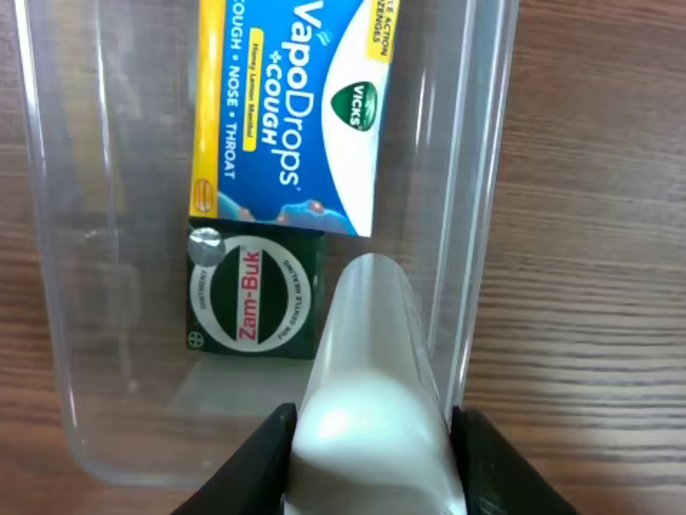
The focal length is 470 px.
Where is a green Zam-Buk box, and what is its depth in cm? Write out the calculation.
Location: (255, 263)
Endpoints: (189, 284), (320, 293)
Size in pixels = sqrt((320 - 189)**2 + (293 - 284)**2) = 131 px
Physical size ~ 5.8 cm
Depth = focal length * physical size / size in pixels = 470 * 5.8 / 131 = 20.8 cm
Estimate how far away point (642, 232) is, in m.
0.252
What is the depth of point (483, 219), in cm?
24.4
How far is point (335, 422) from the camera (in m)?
0.081
